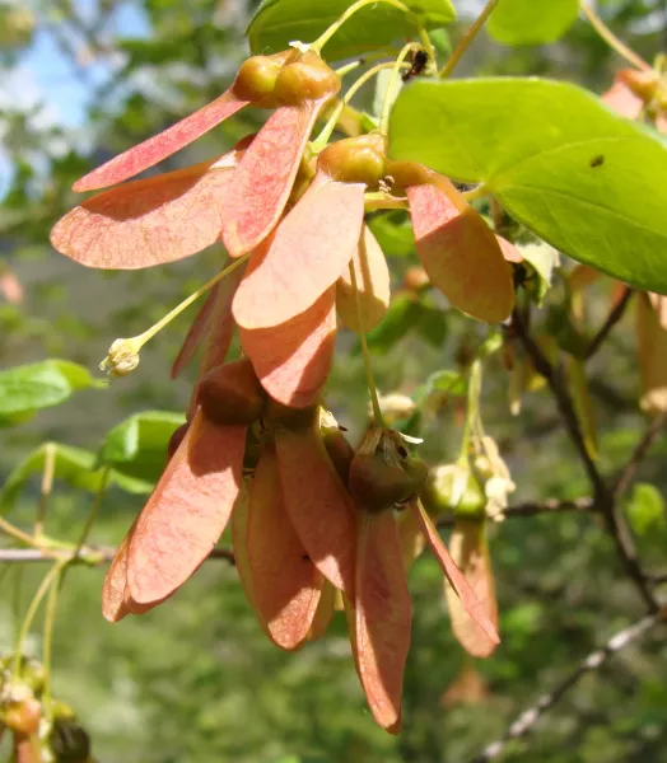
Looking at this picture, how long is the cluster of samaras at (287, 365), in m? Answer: 0.062 m
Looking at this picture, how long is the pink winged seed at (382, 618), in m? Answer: 0.019 m
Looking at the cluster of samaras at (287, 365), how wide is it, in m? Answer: 0.037 m
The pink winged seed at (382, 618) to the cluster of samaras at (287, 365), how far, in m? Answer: 0.024 m
